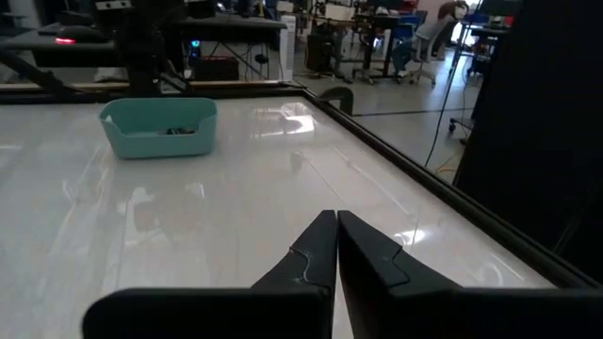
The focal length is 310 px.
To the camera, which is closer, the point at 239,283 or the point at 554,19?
the point at 239,283

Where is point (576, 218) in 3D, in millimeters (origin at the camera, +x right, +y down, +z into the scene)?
(1006, 176, 1121)

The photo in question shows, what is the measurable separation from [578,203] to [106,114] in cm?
146.7

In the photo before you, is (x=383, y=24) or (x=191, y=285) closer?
(x=191, y=285)

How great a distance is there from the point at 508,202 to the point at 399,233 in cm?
127.0

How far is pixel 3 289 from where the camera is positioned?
234mm

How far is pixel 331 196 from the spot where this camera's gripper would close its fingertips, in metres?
0.280

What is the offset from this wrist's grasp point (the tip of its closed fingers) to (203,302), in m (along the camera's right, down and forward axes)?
(-0.022, -0.003, -0.074)

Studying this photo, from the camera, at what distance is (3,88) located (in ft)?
1.985

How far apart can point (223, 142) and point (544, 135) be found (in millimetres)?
1216

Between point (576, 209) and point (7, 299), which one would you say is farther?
point (576, 209)

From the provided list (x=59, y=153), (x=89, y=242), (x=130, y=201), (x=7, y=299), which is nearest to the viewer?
(x=7, y=299)

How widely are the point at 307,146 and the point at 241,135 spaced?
11.9cm

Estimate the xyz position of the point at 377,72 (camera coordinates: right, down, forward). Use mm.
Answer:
(1143, -1551, 4770)

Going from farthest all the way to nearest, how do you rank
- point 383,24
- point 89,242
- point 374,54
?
point 374,54
point 383,24
point 89,242

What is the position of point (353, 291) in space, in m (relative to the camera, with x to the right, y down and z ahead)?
(0.013, 0.031, 0.080)

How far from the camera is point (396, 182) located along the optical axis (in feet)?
1.416

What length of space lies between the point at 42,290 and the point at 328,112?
54.4 centimetres

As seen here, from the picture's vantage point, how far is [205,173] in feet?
1.346

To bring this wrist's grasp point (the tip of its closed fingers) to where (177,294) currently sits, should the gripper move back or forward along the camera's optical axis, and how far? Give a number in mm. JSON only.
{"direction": "back", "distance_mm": 74}

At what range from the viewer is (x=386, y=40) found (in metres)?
4.489

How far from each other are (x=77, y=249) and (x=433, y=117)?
3.635m

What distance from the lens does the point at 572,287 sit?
27.3cm

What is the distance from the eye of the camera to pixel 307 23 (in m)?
4.506

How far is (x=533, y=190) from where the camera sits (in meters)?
1.214

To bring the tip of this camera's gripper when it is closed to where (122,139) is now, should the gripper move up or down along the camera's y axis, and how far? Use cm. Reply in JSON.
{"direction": "up", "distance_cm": 6.1}

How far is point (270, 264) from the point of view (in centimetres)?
28.0
